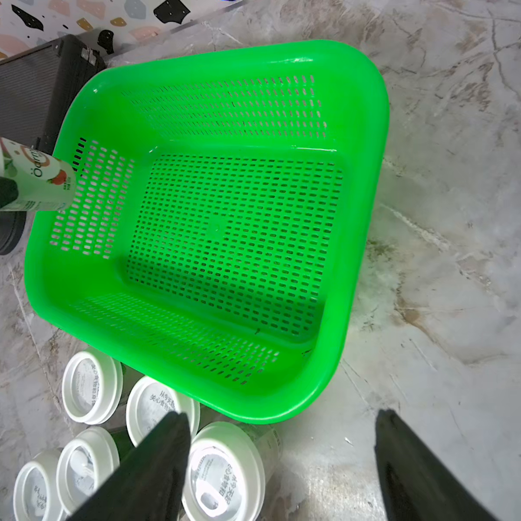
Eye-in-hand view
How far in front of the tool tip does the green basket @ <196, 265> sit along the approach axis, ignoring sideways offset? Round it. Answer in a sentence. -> That'd be 10 inches.
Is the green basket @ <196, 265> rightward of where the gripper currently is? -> No.
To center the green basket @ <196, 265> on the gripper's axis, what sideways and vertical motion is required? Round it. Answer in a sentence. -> The gripper should go 4 inches to the left and 3 inches down.
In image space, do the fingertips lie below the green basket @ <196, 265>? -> Yes.
